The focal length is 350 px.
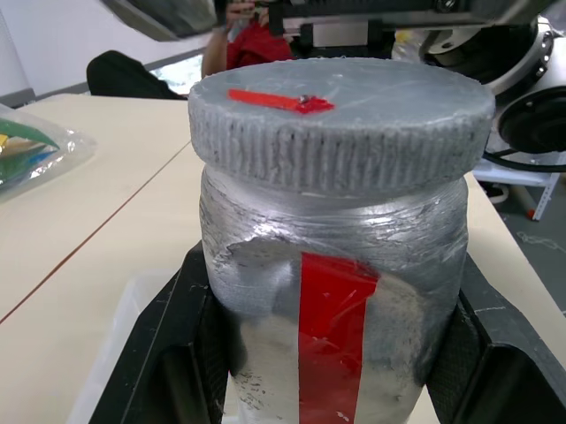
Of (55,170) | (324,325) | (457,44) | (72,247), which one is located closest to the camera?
(324,325)

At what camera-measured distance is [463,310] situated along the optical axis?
0.063m

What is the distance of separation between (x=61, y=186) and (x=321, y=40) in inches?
14.91

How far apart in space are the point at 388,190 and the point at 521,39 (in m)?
0.227

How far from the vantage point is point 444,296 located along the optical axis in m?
0.061

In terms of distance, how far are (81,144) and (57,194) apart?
80 millimetres

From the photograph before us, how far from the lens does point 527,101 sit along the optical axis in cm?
23.0

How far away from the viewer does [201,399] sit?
0.065m

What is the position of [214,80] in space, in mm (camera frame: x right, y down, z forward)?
(-13, -25, 66)

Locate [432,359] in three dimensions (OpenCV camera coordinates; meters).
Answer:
(0.030, 0.029, 0.068)

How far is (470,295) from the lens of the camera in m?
0.065

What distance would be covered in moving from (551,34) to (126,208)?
14.48 inches

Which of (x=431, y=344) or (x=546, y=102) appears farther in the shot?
(x=546, y=102)

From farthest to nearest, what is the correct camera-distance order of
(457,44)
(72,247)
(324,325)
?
(72,247), (457,44), (324,325)

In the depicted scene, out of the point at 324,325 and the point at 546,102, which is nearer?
the point at 324,325

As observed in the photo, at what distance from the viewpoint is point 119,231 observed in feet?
1.037

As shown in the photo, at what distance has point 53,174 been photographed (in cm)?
37.7

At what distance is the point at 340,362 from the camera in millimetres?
61

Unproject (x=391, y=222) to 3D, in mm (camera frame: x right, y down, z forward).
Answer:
(17, 1, 54)

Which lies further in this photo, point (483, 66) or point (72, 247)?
point (72, 247)

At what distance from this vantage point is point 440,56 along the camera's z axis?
0.715 ft

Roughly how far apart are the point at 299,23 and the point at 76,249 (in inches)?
10.94

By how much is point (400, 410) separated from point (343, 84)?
0.067 m
